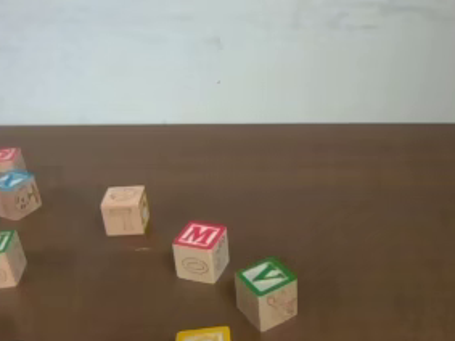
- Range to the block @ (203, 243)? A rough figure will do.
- About 37 cm
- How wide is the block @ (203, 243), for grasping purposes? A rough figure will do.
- About 4 cm
